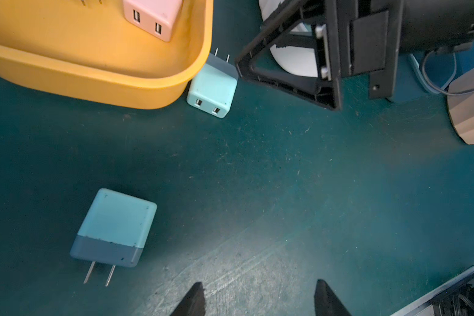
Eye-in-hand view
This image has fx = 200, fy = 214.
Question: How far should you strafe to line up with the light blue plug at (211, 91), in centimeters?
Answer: left: 4.4 cm

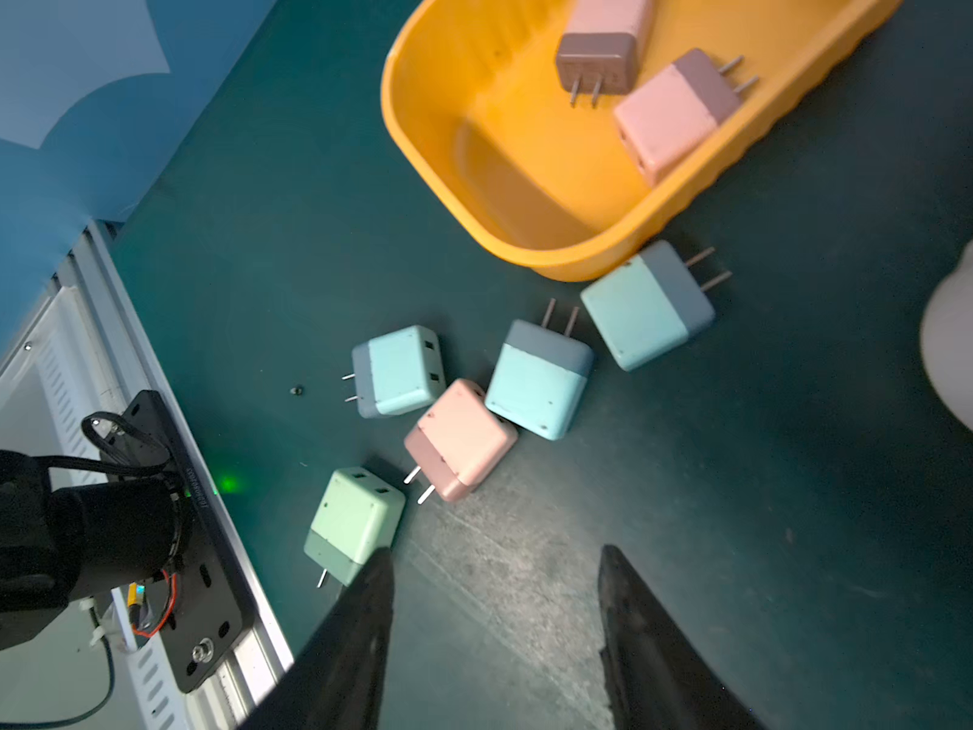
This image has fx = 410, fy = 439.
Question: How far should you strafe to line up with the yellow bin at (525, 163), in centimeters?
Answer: right: 1.7 cm

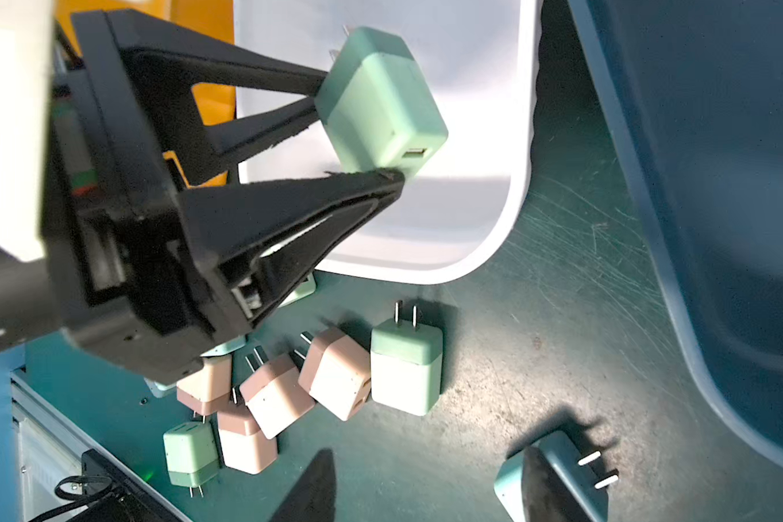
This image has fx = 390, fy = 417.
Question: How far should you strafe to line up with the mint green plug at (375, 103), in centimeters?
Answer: left: 2.1 cm

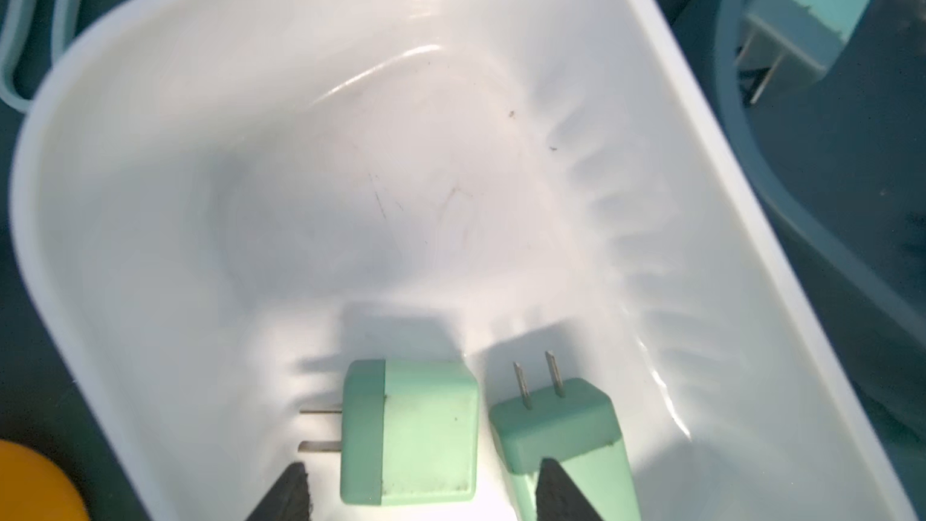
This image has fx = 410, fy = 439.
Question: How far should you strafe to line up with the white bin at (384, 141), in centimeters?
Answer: left: 1.5 cm

